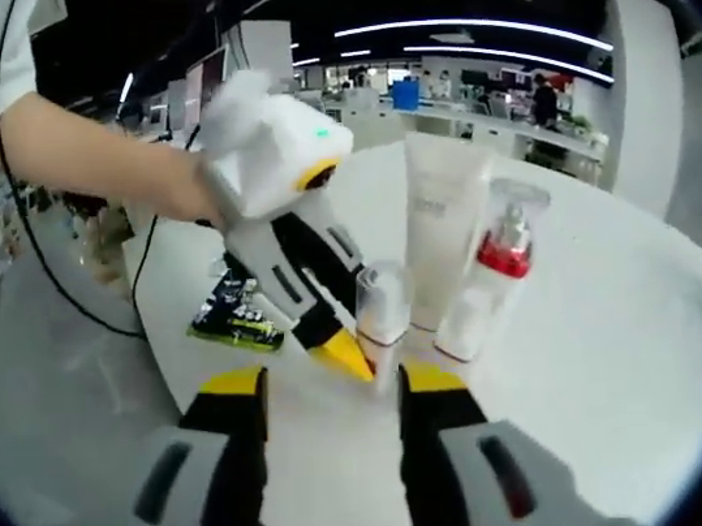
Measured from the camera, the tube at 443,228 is 0.173 m away.
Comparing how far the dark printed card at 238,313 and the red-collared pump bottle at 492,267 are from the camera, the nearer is the red-collared pump bottle.
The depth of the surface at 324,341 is 0.159 m.
